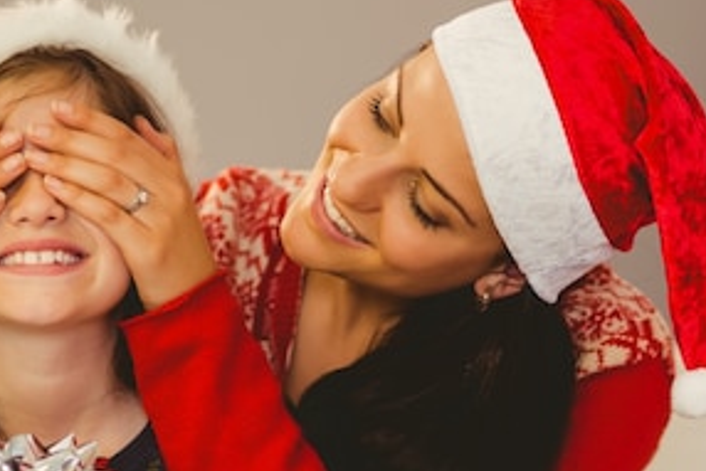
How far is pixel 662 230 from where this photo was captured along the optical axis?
1441 millimetres

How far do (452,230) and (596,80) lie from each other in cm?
21

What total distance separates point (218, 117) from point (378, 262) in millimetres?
1942

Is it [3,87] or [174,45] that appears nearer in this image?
[3,87]

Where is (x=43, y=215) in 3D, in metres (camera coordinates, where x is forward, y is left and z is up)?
(1.36, 0.28, 0.02)

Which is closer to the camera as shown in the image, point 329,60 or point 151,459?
point 151,459

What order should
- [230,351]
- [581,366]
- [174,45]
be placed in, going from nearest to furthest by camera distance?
[230,351] < [581,366] < [174,45]

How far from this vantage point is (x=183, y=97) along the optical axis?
156cm

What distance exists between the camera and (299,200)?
160cm

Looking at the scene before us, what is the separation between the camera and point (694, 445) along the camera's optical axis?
2.14m

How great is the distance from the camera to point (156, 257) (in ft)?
4.41

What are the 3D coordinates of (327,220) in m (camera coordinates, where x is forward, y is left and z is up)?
(1.55, 0.03, 0.01)

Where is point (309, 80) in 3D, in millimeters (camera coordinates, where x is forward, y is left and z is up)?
(3480, 98, 355)

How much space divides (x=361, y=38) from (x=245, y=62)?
276 millimetres

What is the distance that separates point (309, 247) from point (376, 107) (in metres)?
0.17

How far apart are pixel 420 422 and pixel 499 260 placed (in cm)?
22

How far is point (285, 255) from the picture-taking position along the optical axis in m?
1.78

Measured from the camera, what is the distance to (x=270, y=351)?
174 centimetres

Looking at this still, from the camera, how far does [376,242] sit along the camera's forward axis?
154cm

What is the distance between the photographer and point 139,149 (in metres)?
1.38

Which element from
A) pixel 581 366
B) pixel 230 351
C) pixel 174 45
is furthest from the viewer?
pixel 174 45

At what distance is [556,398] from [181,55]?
2.00 meters

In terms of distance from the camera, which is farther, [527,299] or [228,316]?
[527,299]
